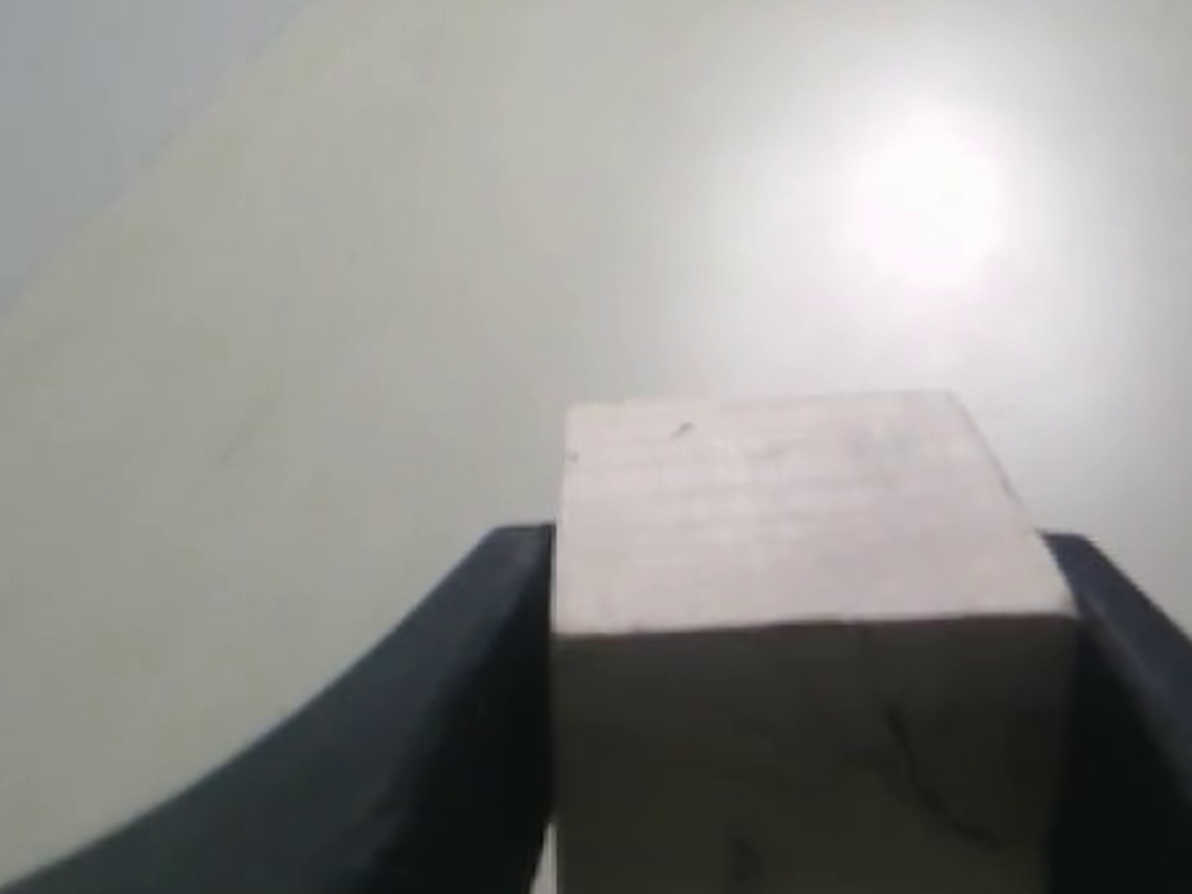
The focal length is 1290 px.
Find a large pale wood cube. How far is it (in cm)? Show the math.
Location: (813, 615)
Opposite edges: (555, 683), (1066, 683)
Size in pixels = 1066 - 555 = 511 px
Physical size ≈ 3.9 cm
Depth = focal length · physical size / size in pixels = 1290 · 3.9 / 511 = 9.8 cm
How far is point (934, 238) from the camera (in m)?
0.608
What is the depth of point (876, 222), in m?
0.618
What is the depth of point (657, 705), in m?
0.097
